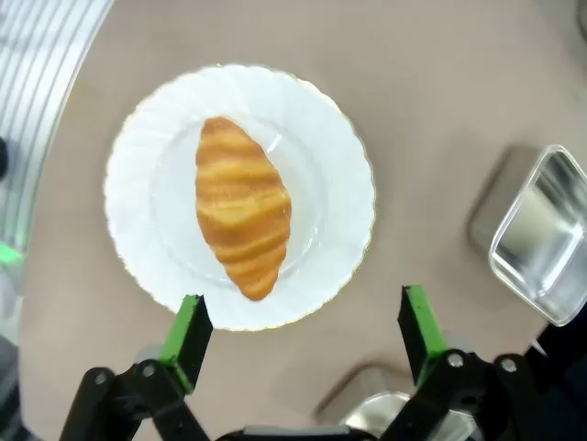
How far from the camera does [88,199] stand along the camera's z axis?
0.265 m

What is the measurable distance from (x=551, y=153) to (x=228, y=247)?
0.275 metres

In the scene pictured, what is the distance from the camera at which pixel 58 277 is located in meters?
0.288

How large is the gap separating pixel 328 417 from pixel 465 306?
0.618ft

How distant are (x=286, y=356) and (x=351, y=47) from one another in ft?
0.957

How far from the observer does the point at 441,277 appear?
0.978ft

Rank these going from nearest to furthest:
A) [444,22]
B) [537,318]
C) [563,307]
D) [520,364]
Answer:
[520,364] < [444,22] < [563,307] < [537,318]

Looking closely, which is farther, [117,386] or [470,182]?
[470,182]

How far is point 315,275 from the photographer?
27.8 centimetres

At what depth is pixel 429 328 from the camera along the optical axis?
0.104 m

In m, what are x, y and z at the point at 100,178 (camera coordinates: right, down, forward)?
(-0.173, -0.043, 0.260)

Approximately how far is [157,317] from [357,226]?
21.0cm

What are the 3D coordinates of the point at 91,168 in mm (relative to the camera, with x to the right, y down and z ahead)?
(-182, -52, 257)

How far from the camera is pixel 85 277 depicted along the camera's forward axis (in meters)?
0.288

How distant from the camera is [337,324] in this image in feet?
1.013

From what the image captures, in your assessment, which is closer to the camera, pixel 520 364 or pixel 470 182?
pixel 520 364

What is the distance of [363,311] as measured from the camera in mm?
306

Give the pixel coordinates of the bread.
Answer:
(243, 207)
